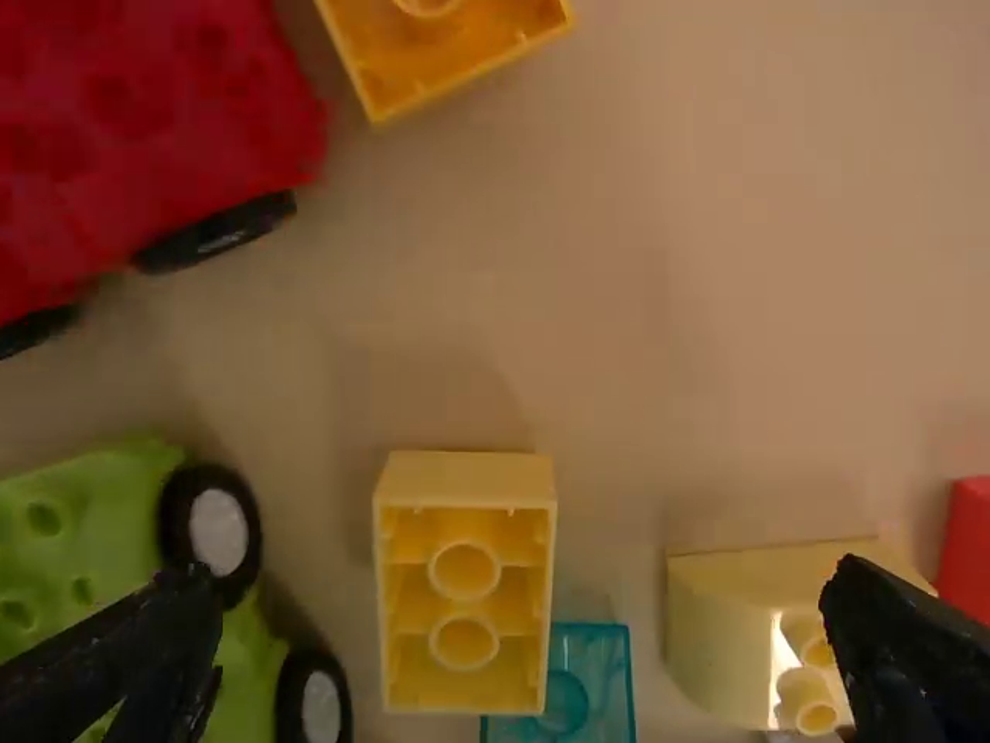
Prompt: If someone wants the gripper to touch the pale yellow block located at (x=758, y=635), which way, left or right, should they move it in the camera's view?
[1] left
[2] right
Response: 2

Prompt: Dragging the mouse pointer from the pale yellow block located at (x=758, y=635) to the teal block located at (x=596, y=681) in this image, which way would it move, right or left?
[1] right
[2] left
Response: 2

